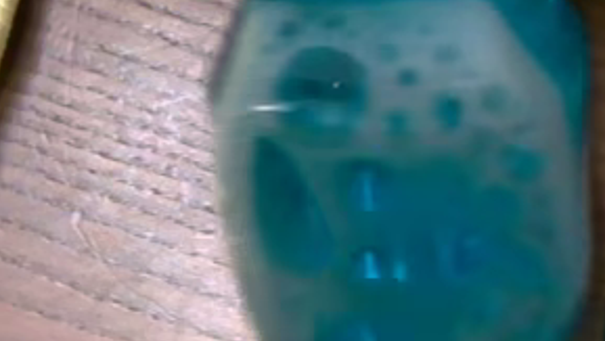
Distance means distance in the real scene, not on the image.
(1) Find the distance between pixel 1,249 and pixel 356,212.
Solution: 4.1 inches
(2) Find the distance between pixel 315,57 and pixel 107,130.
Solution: 3.1 inches
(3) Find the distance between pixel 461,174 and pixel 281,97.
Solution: 0.7 inches
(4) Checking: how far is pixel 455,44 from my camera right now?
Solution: 2.3 inches
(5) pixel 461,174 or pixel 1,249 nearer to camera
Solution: pixel 461,174
